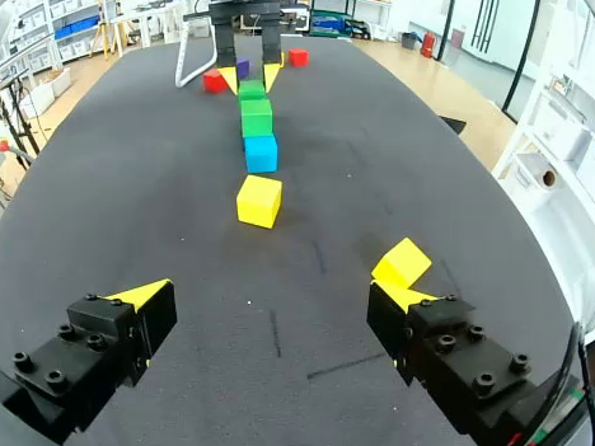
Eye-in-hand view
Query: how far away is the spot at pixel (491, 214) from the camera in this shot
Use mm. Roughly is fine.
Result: 270mm
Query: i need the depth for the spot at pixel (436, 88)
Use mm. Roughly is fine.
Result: 2559mm
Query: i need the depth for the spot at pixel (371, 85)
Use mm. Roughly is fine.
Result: 451mm
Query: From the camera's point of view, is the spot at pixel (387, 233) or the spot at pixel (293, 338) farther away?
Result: the spot at pixel (387, 233)
